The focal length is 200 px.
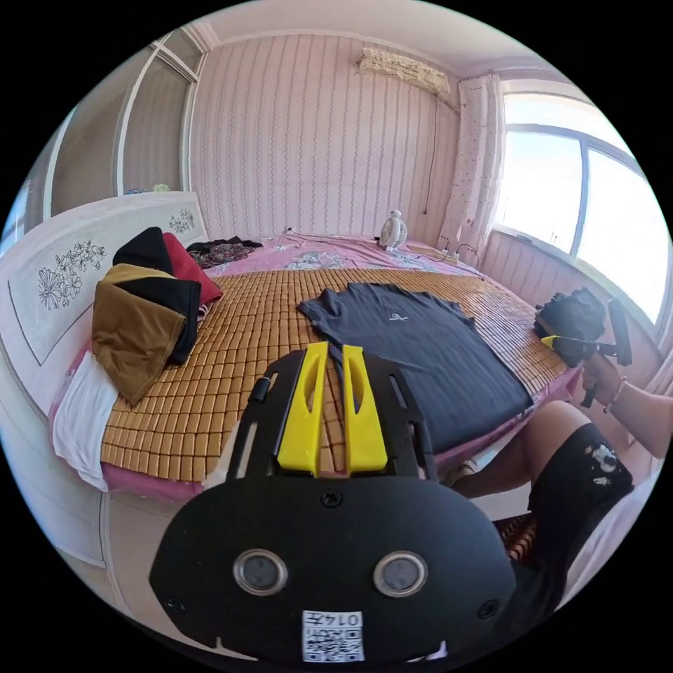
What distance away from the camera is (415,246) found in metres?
1.50

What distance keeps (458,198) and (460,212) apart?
17.7 cm

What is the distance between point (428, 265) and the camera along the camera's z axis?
106.1cm

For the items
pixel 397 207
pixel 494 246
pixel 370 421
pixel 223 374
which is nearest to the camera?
pixel 370 421

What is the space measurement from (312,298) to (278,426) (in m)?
0.54

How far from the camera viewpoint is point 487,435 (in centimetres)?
29.1

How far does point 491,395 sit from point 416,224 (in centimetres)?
199.1

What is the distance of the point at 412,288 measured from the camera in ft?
2.38

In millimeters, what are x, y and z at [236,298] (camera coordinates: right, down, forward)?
(-328, -144, 576)

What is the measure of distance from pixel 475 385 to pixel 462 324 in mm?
250

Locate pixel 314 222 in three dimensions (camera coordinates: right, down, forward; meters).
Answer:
(-0.217, -1.091, 1.587)

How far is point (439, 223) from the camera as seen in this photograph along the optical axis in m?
1.74

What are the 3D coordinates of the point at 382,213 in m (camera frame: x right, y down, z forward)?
(0.421, -1.236, 1.618)

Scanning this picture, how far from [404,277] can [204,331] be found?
2.594 ft

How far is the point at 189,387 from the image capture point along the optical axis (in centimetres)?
29.9

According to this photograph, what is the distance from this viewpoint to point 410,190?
1.49 metres

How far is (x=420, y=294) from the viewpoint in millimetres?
670

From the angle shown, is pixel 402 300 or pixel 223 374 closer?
pixel 223 374

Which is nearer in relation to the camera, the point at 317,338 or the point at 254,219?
the point at 317,338

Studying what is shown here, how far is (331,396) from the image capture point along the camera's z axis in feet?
1.05

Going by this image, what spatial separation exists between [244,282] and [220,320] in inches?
10.58

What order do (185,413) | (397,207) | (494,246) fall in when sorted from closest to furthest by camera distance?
(185,413), (494,246), (397,207)

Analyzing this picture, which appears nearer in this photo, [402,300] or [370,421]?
[370,421]
